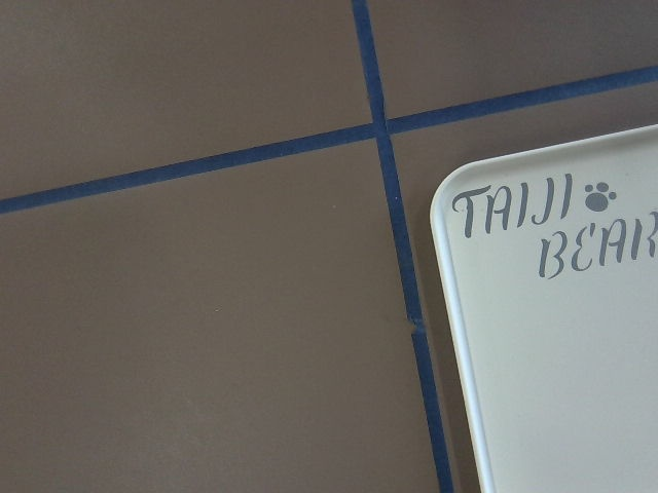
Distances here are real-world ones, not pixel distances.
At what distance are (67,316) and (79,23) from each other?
8.10 inches

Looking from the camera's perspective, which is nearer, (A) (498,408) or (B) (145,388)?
(A) (498,408)

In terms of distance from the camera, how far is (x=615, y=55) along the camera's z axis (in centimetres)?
30.3

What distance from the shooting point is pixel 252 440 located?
0.346m

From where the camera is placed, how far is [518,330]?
0.321 metres

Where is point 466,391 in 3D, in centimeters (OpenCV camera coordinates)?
(9.2, 9.6, 32.3)

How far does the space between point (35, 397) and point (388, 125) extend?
0.324 metres

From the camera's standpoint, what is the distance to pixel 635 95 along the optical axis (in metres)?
0.304

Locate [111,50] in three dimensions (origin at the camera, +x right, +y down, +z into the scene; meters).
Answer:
(-0.149, -0.135, 0.325)

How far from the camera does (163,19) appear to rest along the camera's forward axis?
0.320 metres

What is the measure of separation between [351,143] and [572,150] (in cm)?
14.2

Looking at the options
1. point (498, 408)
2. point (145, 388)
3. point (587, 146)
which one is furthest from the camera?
point (145, 388)

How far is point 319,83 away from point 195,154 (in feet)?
0.317

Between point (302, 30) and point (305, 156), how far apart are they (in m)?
0.082

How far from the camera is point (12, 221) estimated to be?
1.123ft

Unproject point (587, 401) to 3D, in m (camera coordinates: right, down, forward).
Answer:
(0.174, 0.103, 0.321)

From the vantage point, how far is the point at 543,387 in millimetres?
323

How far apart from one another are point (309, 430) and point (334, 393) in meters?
0.033

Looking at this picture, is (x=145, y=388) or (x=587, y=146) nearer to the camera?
(x=587, y=146)

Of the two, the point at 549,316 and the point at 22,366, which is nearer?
the point at 549,316

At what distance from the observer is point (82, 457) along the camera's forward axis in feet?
1.169

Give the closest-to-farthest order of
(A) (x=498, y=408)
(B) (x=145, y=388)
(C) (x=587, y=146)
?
(C) (x=587, y=146)
(A) (x=498, y=408)
(B) (x=145, y=388)

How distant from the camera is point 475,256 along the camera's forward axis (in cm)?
31.8
